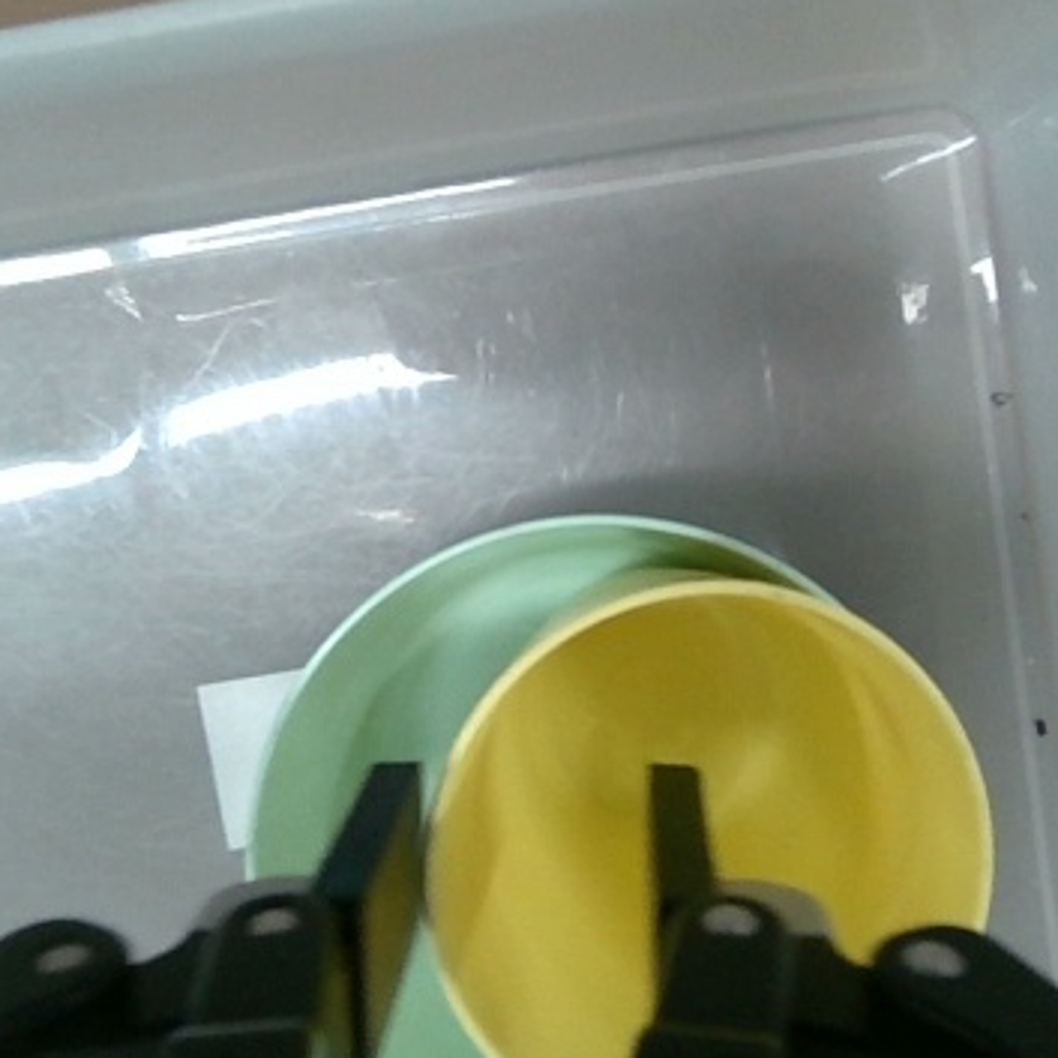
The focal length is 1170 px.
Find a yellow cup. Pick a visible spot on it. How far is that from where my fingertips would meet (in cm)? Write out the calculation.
Where the fingertips would meet: at (530, 877), depth ≈ 16.4 cm
Yellow cup: at (837, 762), depth ≈ 20.3 cm
Ahead = object depth - fingertip depth = 20.3 - 16.4 = 3.9 cm
Right of the fingertips ≈ 5.1 cm
Down from the fingertips ≈ -0.5 cm
Straight-line distance = √(ahead² + right² + down²) = √(3.9² + 5.1² + (-0.5)²) = 6.4 cm
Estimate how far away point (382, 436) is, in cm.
23.5
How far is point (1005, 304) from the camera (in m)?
0.236
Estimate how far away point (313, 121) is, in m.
0.179
